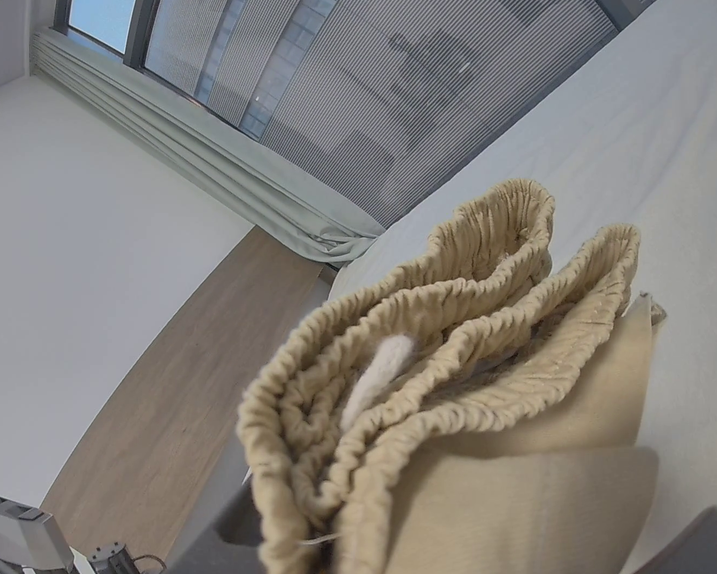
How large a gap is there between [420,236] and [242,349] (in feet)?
2.392

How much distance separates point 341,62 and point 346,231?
2.275 ft

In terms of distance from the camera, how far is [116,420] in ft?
2.039

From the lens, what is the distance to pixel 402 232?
102.5 cm

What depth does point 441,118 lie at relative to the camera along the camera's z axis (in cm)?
97.0

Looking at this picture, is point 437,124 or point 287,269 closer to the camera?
point 437,124

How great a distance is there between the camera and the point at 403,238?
3.192 ft

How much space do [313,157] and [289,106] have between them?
0.246m

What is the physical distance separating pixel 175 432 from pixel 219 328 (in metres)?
0.396

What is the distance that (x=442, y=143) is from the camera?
1.032 m

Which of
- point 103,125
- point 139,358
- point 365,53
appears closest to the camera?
point 139,358

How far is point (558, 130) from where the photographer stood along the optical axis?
540 millimetres

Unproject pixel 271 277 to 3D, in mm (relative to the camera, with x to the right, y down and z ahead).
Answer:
(-373, -43, 1178)

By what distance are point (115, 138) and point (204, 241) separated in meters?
0.859

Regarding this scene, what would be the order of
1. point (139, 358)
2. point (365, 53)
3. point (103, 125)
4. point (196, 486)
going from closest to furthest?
1. point (196, 486)
2. point (139, 358)
3. point (365, 53)
4. point (103, 125)

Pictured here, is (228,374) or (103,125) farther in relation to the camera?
(103,125)

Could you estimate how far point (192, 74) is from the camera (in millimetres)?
1004

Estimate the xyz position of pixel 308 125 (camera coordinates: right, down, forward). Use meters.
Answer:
(-0.199, -0.687, 1.093)

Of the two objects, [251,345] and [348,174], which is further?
[348,174]

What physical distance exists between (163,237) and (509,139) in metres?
1.321

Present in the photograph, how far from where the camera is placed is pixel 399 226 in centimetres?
110.6

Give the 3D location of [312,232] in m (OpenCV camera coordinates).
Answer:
(-0.199, -0.240, 1.222)

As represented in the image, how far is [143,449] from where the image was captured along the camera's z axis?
62.4 centimetres
